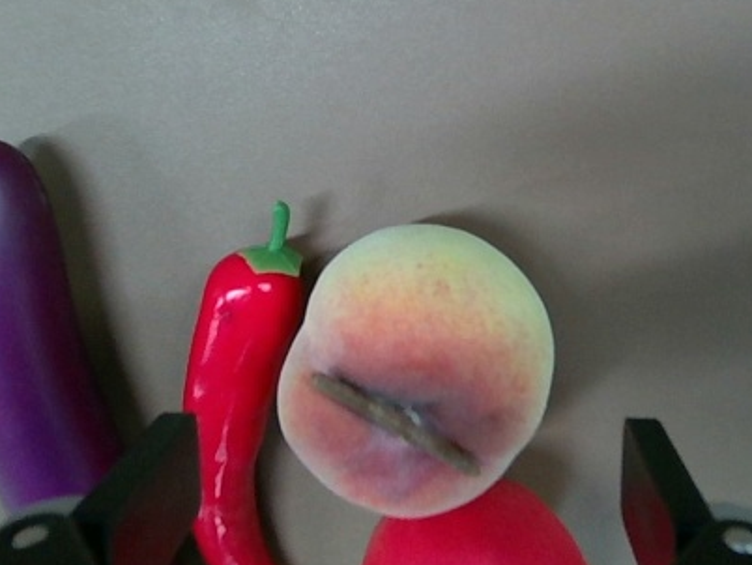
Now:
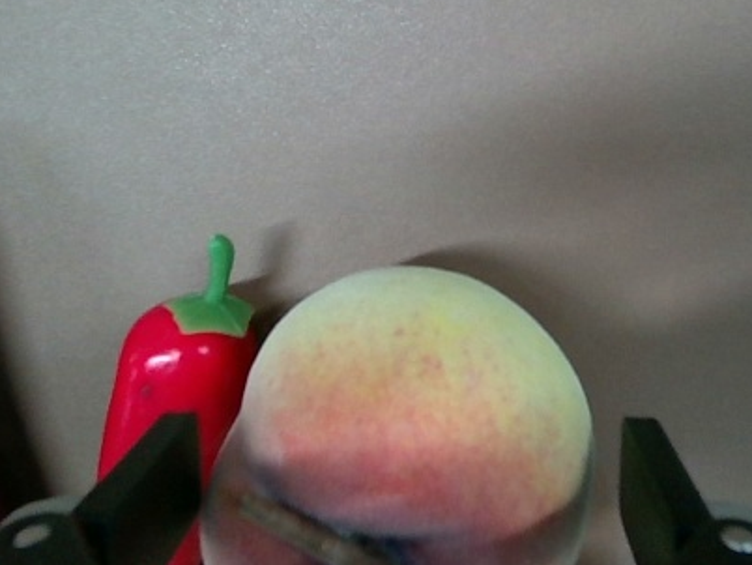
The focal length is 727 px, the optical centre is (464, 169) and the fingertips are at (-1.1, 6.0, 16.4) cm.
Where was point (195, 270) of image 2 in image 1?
[253, 229]
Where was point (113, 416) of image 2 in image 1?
[199, 336]
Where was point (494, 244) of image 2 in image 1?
[486, 208]
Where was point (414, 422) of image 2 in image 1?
[431, 323]
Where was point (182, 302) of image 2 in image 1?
[250, 251]
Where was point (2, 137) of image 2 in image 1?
[102, 126]
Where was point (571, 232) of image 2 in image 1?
[555, 201]
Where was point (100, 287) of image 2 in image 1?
[178, 242]
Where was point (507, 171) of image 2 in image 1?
[499, 155]
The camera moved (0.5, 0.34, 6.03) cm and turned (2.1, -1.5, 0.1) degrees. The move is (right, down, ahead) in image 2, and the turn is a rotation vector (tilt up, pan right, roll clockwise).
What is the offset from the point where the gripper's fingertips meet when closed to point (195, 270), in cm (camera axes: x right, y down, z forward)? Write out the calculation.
Match in image 1: (253, 229)
Lens distortion: small
With the camera's turn undone = (253, 229) rotated by (-2.1, 1.5, -0.1) degrees = (273, 256)
Parallax in x = 273 - 195 = 78 px
Pixels from centre = 273 - 464 = -191 px
Depth = (focal length × move right - pixels from centre × move ahead) / parallax = (727 × 0.5 - (-191) × 6.03) / 78 = (363.5 - (-1151.73)) / 78 = 1515.23 / 78 = 19.4 cm
Right of the camera = (x - centre x) × depth / focal length = (195 - 464) × 19.4 / 727 = -7.2 cm
Down from the camera = (y - centre y) × depth / focal length = (270 - 169) × 19.4 / 727 = 2.7 cm
Offset = (right, down, depth) - fingertips = (-7.2, 2.7, 19.4) - (-1.1, 6.0, 16.4) = (-6.1, -3.3, 3.0) cm
Between the fingers? no
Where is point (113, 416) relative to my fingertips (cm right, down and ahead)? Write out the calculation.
Match in image 1: (199, 336)
Lens distortion: small
With the camera's turn undone = (199, 336) rotated by (-2.1, 1.5, -0.1) degrees = (218, 363)
Parallax in x = 218 - 113 = 105 px
Pixels from centre = 218 - 464 = -246 px
Depth = (focal length × move right - pixels from centre × move ahead) / parallax = (727 × 0.5 - (-246) × 6.03) / 105 = (363.5 - (-1483.38)) / 105 = 1846.88 / 105 = 17.6 cm
Right of the camera ≈ -8.6 cm
Down from the camera ≈ 6.0 cm
Offset = (right, down, depth) - fingertips = (-8.6, 6.0, 17.6) - (-1.1, 6.0, 16.4) = (-7.5, 0.0, 1.2) cm
Between the fingers? no
